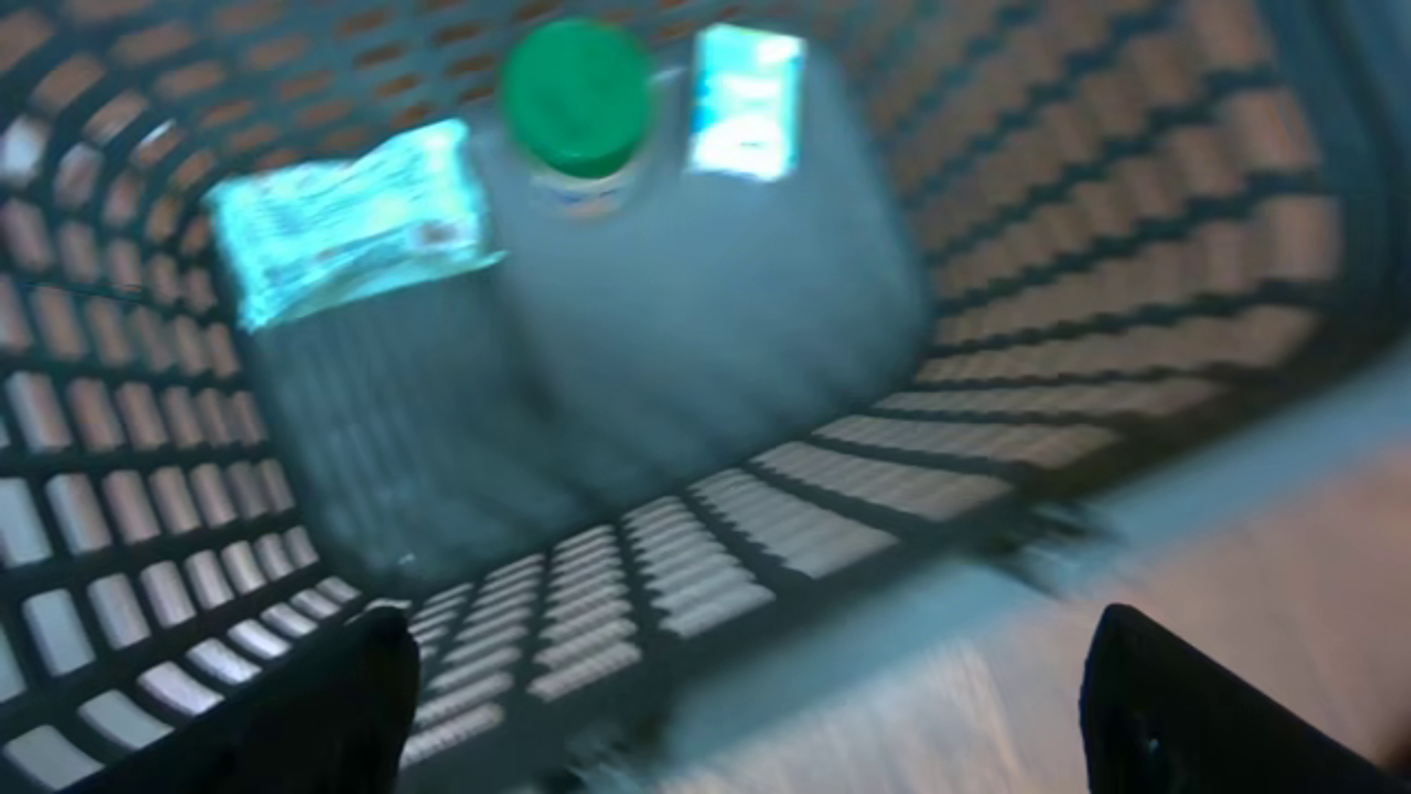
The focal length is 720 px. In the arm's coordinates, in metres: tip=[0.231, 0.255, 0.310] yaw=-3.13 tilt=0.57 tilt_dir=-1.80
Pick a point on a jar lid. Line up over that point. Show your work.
Jar lid: at (580, 67)
Where the gripper would land: (624, 516)
Offset right in the image: about -0.027 m
Offset up in the image: about 0.199 m
Image right, in the arm's axes = (cos(yaw), sin(yaw)) = (cos(-3.13), sin(-3.13)) = (-1.000, -0.012)
Image up, in the arm's axes = (-sin(yaw), cos(yaw)) = (0.012, -1.000)
Move = offset right * image right + offset up * image up = -0.027 * (-1.000, -0.012) + 0.199 * (0.012, -1.000) = (0.029, -0.199) m
New position = tip + move = (0.231, 0.255) + (0.029, -0.199) = (0.260, 0.056) m
Distance to move = sqrt(0.029^2 + (-0.199)^2) = 0.201 m
Already lined up (within 0.02 m)? 0.201 >= 0.02, so no
